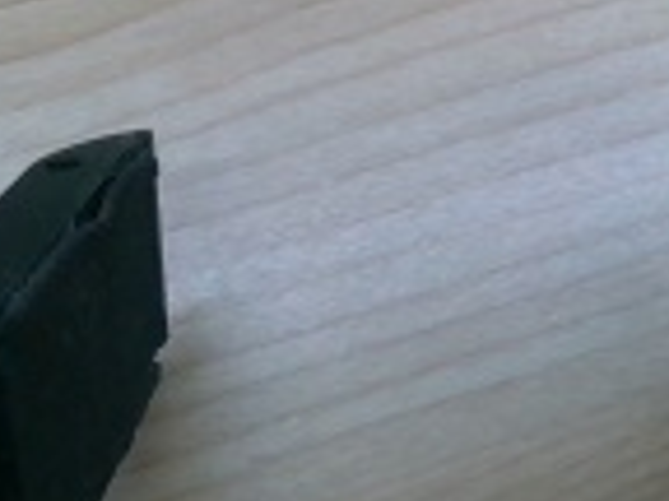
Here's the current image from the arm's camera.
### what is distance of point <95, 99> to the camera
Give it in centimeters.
The depth is 12.5 cm.

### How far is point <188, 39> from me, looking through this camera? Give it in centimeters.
About 12.9 cm.

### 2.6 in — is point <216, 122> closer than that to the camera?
no

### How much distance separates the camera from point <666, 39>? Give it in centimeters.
Close to 13.0 cm.

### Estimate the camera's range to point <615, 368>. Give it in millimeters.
It's roughly 112 mm from the lens.

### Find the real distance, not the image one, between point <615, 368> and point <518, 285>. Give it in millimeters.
14 mm

